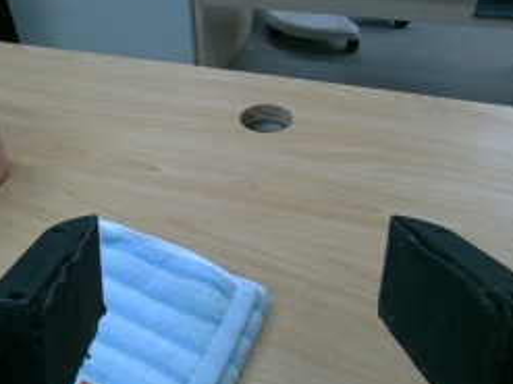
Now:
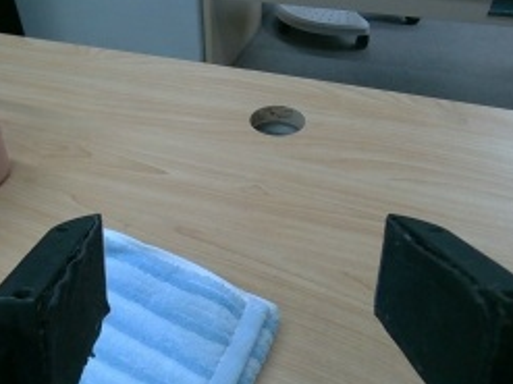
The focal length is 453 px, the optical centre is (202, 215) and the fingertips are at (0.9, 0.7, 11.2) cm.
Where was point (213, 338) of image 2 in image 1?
[206, 318]
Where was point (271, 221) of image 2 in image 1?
[260, 211]
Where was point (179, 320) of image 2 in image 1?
[173, 303]
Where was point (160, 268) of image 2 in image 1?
[155, 255]
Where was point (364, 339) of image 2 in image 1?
[350, 318]
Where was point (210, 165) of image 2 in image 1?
[202, 161]
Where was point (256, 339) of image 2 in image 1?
[247, 319]
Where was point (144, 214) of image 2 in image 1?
[139, 208]
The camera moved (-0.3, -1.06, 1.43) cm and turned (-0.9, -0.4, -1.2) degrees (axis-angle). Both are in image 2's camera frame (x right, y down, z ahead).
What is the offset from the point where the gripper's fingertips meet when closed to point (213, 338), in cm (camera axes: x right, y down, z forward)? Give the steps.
Same point in image 1: (206, 318)
Lens distortion: small
With the camera's turn undone = (206, 318) rotated by (0.9, 0.4, 1.2) degrees = (207, 311)
Disparity in y = 311 − 338 = -27 px
Pixels from centre = 311 − 215 = 96 px
Depth = (focal length × move down − pixels from centre × move ahead) / disparity = (453 × (-1.06) − 96 × 1.43) / (-27) = (-480.18 − 137.28) / (-27) = -617.46 / (-27) = 22.9 cm
Right of the camera = (x − centre x) × depth / focal length = (213 − 202) × 22.9 / 453 = 0.6 cm
Down from the camera = (y − centre y) × depth / focal length = (338 − 215) × 22.9 / 453 = 6.2 cm
Offset = (right, down, depth) − fingertips = (0.6, 6.2, 22.9) − (0.9, 0.7, 11.2) = (-0.3, 5.5, 11.7) cm
Is that point where the fingertips would close? no
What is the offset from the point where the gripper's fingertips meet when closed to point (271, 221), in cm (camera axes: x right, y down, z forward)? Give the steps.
Same point in image 1: (260, 211)
Lens distortion: small, but the parallax is too slight for a reliable depth
Depth ≈ 31.8 cm
Right of the camera = (x − centre x) × depth / focal length = (271 − 202) × 31.8 / 453 = 4.8 cm
Down from the camera = (y − centre y) × depth / focal length = (221 − 215) × 31.8 / 453 = 0.4 cm
Offset = (right, down, depth) − fingertips = (4.8, 0.4, 31.8) − (0.9, 0.7, 11.2) = (3.9, -0.3, 20.6) cm
Is that point where the fingertips would close? no
